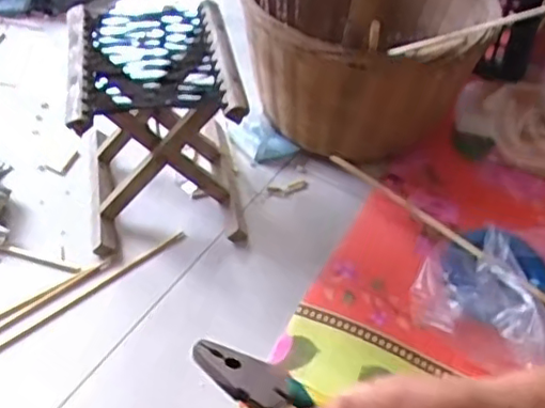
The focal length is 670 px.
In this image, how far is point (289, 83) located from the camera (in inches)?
38.46

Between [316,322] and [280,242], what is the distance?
17.8 centimetres

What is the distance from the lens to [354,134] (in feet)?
3.592

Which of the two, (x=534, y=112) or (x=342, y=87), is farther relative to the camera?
(x=534, y=112)

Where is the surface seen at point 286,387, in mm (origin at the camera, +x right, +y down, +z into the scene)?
(8, 108, 393)

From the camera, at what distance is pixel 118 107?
2.950 ft

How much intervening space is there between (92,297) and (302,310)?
0.294 m

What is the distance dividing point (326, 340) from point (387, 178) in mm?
323

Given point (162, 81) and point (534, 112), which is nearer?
point (162, 81)

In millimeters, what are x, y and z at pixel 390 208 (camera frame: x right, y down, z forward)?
(176, 8, 1011)

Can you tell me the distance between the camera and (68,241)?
0.957 metres

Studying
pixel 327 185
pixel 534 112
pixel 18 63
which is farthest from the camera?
pixel 534 112

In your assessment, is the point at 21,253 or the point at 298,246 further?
the point at 298,246

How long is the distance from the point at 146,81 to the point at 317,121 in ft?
0.885

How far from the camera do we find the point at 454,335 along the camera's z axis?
34.81 inches

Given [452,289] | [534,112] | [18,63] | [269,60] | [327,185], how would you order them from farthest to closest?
1. [534,112]
2. [18,63]
3. [327,185]
4. [269,60]
5. [452,289]

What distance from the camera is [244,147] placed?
3.585 ft

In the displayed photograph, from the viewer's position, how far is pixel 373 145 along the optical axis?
112.2cm

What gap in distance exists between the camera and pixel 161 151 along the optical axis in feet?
3.035

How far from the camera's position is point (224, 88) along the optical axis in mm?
833

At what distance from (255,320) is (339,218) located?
21.3 cm

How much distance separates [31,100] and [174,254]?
412mm

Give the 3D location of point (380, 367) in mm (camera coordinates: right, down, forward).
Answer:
(137, 208, 849)
